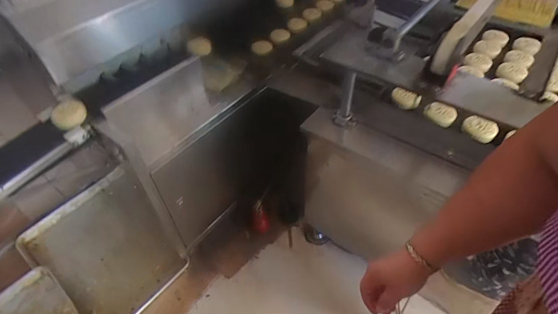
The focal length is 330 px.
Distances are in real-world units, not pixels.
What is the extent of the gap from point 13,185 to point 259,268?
84.8 centimetres

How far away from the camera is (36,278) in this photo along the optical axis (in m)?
1.19

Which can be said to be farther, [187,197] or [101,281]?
[187,197]

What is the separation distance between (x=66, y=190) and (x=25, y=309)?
1.742 feet

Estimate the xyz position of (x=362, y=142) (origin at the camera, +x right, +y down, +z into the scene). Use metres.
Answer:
(0.222, -0.038, 0.882)

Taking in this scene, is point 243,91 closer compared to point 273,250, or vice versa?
point 243,91

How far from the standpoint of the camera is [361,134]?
0.88 m

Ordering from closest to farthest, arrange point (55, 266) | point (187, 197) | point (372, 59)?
1. point (372, 59)
2. point (55, 266)
3. point (187, 197)

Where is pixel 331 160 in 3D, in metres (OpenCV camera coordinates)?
(0.255, 0.016, 1.590)

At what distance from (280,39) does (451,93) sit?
0.78 m

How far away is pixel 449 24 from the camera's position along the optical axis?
1.17 meters

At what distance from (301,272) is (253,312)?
0.761ft

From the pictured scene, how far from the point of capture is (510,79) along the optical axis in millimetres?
937

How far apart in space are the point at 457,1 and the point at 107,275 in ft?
5.58

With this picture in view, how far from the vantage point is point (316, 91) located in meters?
0.99

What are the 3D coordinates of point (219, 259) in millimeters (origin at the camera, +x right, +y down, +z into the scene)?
(-238, 412, 1322)

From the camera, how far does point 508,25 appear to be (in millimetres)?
1100

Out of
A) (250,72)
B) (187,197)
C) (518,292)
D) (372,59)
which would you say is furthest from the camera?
(187,197)

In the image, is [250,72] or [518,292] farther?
[250,72]

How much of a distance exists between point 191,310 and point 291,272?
15.39 inches

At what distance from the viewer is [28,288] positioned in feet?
3.87

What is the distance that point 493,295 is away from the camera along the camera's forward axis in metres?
1.08

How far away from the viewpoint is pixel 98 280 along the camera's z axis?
4.141 ft
